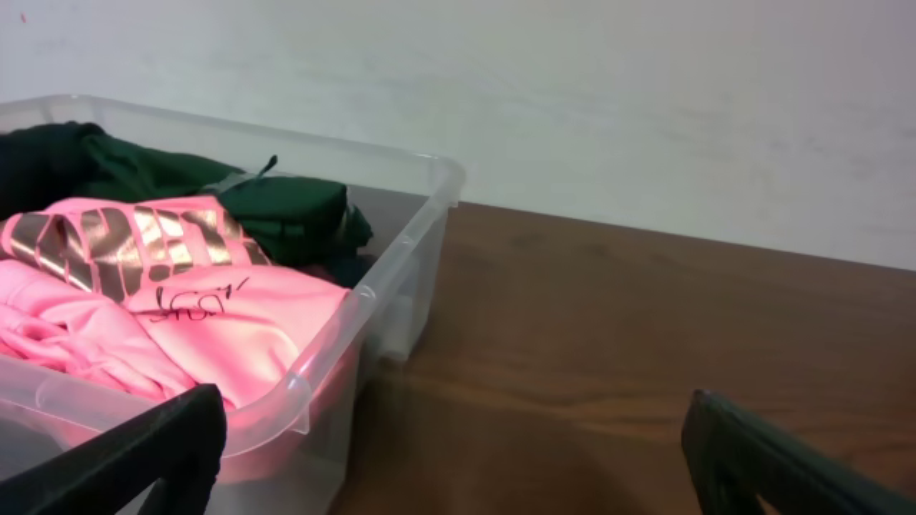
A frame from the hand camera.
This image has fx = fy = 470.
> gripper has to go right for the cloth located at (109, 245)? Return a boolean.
false
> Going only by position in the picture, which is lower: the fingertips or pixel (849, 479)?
pixel (849, 479)
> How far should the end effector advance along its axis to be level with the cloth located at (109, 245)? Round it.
approx. 13 cm
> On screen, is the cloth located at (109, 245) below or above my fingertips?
above
